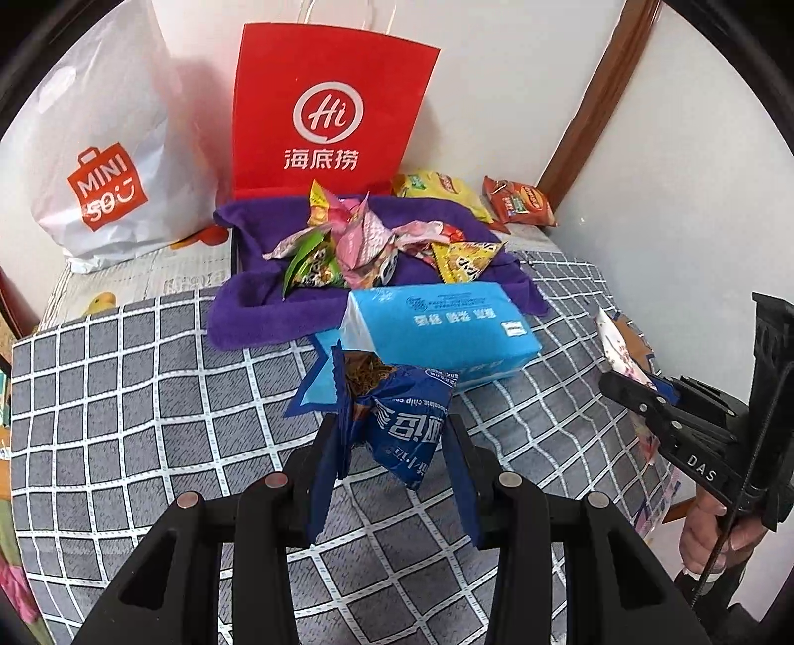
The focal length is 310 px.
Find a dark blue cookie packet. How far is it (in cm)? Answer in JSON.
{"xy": [392, 408], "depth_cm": 11.2}
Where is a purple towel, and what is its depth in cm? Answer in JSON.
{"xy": [249, 314], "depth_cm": 21.9}
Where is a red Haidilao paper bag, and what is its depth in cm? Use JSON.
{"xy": [326, 101], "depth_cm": 26.3}
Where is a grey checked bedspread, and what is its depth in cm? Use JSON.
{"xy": [188, 408], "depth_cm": 19.2}
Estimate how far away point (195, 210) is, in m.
0.292
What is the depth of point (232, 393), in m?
0.214
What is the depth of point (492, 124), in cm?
45.8
